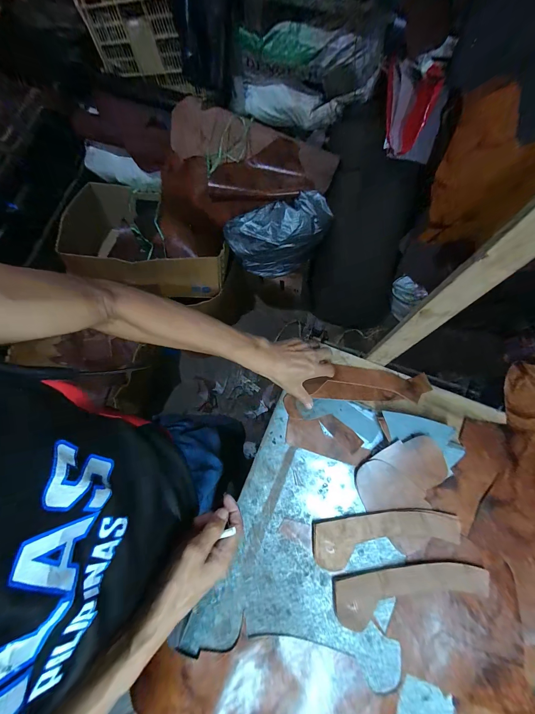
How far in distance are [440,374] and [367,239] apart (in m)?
0.702

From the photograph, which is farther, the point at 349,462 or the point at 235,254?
the point at 235,254

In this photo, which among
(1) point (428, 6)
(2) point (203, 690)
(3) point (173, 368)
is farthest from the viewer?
(3) point (173, 368)

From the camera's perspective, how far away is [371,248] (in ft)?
3.860

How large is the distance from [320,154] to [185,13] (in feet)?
1.862

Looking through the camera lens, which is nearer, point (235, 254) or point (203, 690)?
point (203, 690)

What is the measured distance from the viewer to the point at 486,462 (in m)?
0.452

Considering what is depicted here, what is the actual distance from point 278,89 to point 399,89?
1.331 feet

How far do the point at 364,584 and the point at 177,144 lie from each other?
139.6cm

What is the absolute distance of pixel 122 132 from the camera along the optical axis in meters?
1.077

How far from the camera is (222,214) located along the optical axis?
1.080 m

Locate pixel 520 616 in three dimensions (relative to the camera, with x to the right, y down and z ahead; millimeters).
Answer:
(364, 373, 383)

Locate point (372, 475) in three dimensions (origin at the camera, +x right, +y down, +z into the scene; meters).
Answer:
(0.178, 0.200, 0.450)

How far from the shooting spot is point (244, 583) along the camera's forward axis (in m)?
0.411

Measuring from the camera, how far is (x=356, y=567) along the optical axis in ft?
1.374

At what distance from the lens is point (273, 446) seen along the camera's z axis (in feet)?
1.518

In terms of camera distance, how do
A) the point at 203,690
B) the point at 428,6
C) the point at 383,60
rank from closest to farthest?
the point at 203,690, the point at 428,6, the point at 383,60

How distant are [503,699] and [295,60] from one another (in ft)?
5.035

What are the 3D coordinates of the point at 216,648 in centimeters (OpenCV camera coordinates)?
(-7.4, 42.2, 38.6)

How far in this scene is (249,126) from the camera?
962mm

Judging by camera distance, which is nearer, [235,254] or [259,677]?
[259,677]

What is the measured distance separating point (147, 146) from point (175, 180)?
153 mm

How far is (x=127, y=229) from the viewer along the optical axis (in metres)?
1.314
